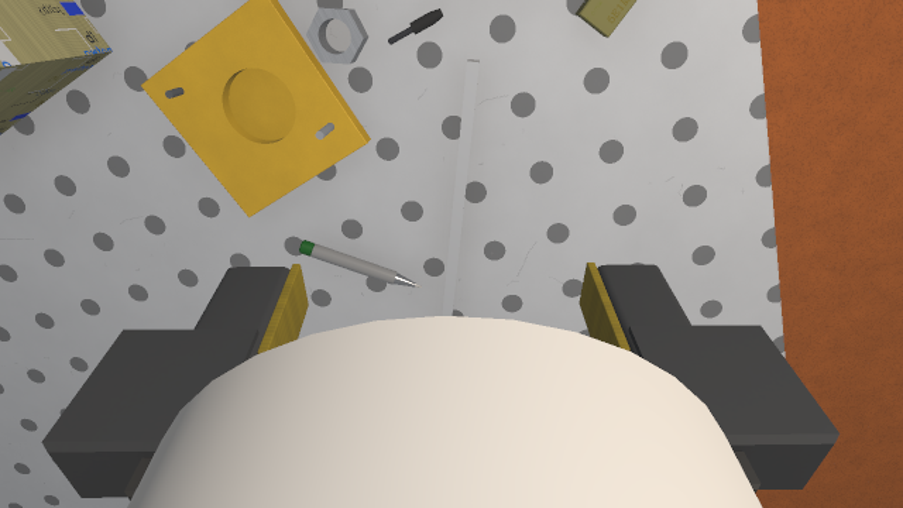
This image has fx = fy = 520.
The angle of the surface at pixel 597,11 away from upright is 90 deg.
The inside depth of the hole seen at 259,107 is 1 centimeter.
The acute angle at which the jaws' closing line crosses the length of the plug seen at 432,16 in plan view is 27 deg.
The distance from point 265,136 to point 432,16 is 15 centimeters.
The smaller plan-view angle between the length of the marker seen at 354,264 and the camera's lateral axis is 20 deg.
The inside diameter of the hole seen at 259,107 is 5 centimeters.
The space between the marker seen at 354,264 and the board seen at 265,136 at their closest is 4 centimeters.
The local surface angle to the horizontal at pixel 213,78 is 0 deg.
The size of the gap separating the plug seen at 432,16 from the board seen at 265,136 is 5 centimeters.
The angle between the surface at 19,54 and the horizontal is 90 deg.
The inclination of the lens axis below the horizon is 64 deg.
